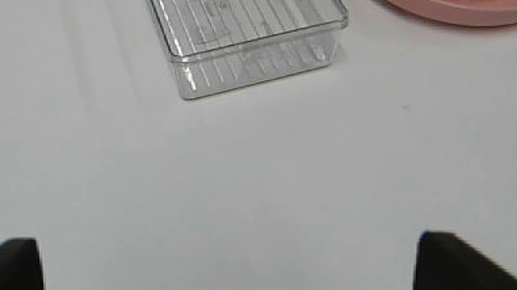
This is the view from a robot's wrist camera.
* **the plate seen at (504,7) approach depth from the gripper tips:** 390 mm
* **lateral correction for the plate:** right
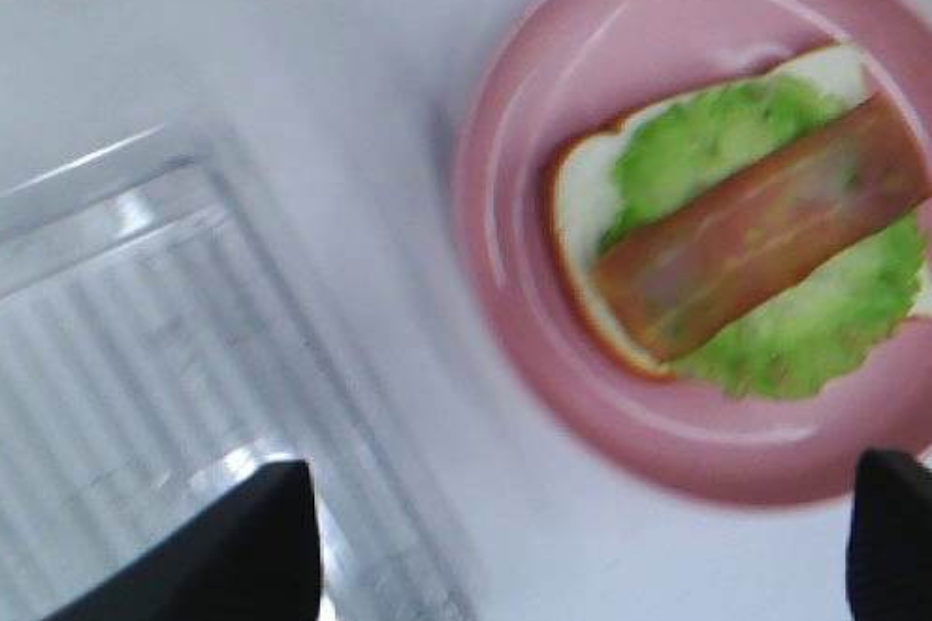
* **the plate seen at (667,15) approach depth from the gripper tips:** 253 mm
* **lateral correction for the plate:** right
